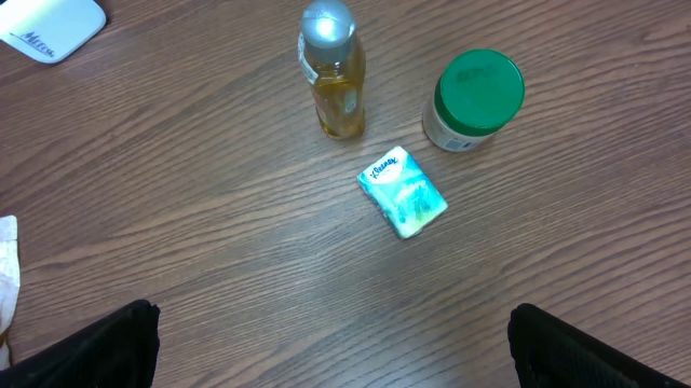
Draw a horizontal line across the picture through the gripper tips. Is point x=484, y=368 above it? no
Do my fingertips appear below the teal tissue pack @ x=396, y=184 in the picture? yes
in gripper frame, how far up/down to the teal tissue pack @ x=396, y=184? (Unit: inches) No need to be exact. 2 in down
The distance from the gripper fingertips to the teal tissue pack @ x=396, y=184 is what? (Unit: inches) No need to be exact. about 9 in
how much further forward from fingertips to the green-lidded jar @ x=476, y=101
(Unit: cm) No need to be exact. about 20 cm
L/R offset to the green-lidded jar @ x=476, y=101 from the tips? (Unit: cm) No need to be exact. 10 cm right
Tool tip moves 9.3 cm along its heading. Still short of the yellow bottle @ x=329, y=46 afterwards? yes
